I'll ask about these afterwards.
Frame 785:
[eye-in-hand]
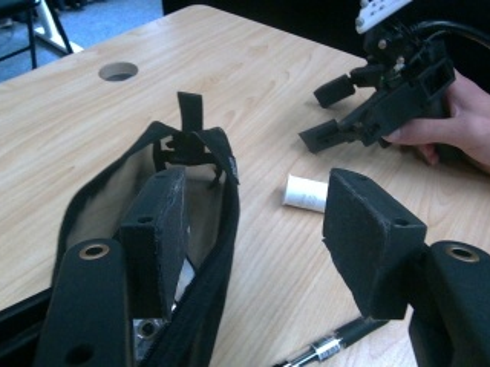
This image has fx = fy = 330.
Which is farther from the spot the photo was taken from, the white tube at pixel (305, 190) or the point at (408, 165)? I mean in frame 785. It's the point at (408, 165).
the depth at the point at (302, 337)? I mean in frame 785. Maybe 21.4 centimeters.
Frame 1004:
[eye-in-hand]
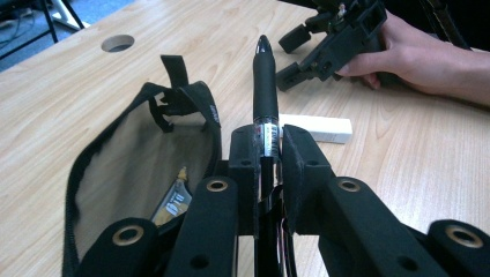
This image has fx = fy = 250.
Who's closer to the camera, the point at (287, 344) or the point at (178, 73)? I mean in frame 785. The closer one is the point at (287, 344).
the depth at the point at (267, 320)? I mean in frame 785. 22.0 centimeters.
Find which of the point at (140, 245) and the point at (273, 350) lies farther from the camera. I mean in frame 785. The point at (273, 350) is further.
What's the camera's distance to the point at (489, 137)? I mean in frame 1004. That's 26.6 centimeters.
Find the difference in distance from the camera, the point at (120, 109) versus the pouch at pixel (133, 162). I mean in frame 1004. I'd say 4.5 centimeters.
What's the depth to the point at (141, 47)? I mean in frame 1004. That's 37.6 centimeters.
